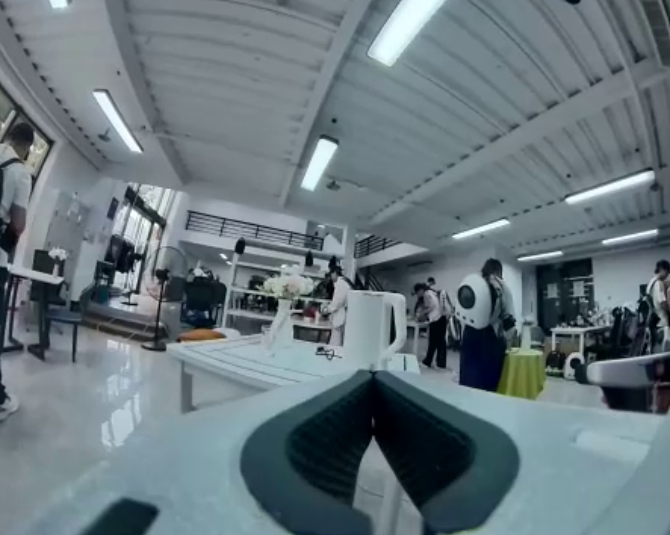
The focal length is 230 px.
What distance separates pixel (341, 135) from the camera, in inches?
97.1 inches
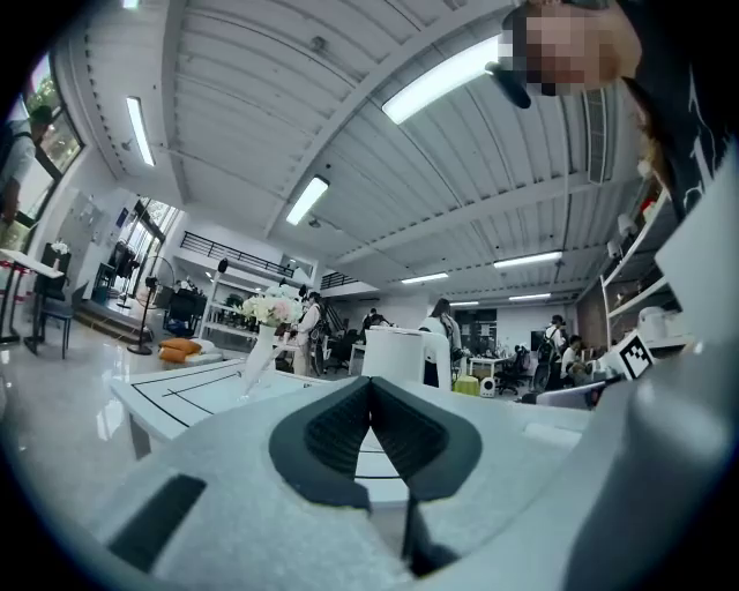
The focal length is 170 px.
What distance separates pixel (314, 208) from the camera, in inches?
106.1 inches
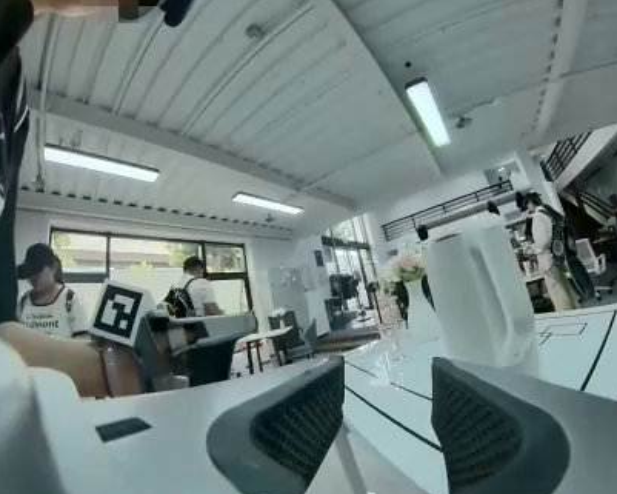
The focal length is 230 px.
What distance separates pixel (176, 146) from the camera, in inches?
92.1 inches
